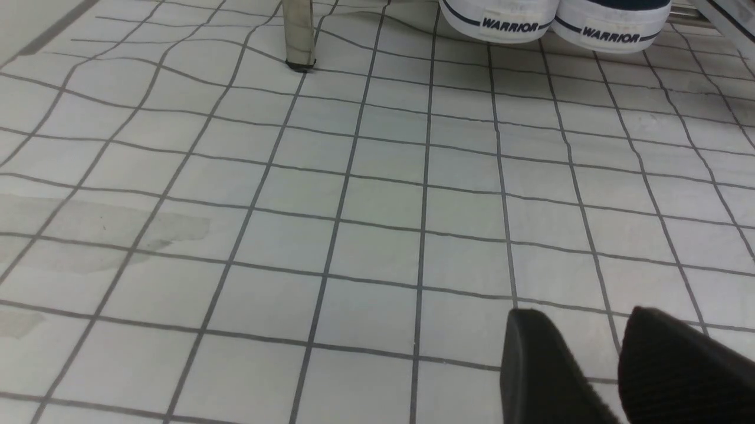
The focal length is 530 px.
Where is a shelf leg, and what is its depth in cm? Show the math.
Position in the image: (299, 32)
Endpoints: (285, 36), (314, 34)
Span in the image = √((314 − 285)² + (36 − 34)²) = 29 px
True span ≈ 2.1 cm
Depth = focal length × true span / span in the image = 530 × 2.1 / 29 = 38.4 cm
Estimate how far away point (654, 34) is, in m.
0.33
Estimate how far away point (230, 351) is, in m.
0.23
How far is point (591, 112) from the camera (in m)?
0.40
